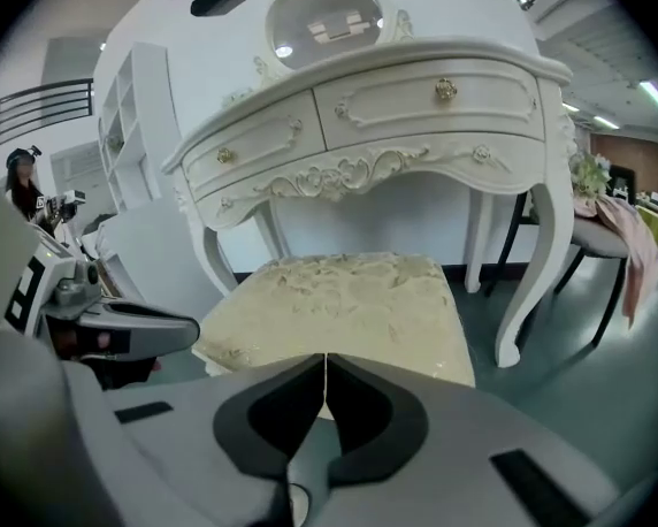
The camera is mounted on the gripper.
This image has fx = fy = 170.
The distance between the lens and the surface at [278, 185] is thirty centimetres.
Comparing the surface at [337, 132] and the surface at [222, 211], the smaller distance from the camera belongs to the surface at [337, 132].
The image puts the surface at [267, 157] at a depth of twenty-eight centimetres.
